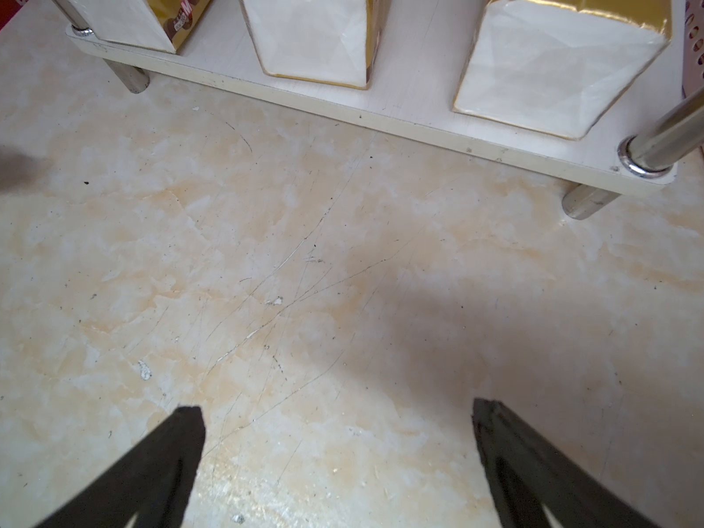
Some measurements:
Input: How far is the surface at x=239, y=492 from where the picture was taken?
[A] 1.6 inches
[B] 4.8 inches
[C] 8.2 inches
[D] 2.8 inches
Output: [C]
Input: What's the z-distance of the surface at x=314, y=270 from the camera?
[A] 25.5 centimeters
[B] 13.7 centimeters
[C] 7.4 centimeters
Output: [A]
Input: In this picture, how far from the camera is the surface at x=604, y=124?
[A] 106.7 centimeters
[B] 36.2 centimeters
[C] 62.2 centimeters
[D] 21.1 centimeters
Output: [D]
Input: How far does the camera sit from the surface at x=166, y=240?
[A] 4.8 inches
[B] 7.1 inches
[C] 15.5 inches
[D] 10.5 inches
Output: [D]
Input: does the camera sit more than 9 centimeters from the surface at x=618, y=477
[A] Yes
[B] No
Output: [A]
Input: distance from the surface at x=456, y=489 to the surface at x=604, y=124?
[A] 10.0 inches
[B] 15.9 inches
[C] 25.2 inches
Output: [A]
